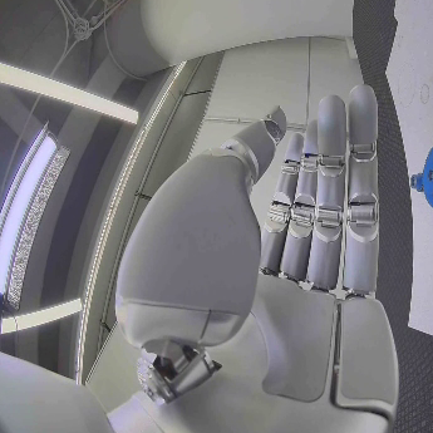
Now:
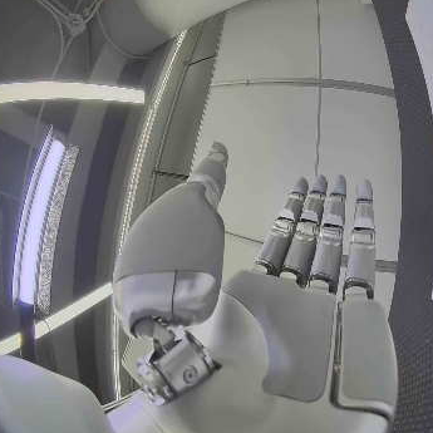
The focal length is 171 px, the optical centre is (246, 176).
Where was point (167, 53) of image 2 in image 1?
[165, 80]
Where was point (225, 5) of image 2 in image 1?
[226, 45]
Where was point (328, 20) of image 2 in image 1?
[318, 71]
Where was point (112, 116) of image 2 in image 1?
[102, 129]
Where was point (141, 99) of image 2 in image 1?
[133, 119]
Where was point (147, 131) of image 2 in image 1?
[136, 151]
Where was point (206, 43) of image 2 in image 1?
[202, 77]
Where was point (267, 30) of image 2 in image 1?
[261, 74]
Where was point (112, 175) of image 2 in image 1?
[95, 188]
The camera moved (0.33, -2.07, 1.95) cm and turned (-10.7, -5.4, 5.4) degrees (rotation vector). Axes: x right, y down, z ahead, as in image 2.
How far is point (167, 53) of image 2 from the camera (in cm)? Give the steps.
Same point in image 1: (165, 80)
Lens distortion: too large to triangulate
Depth ≈ 152.1 cm
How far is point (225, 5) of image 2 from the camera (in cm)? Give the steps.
Same point in image 1: (226, 45)
Lens distortion: too large to triangulate
Depth ≈ 110.3 cm
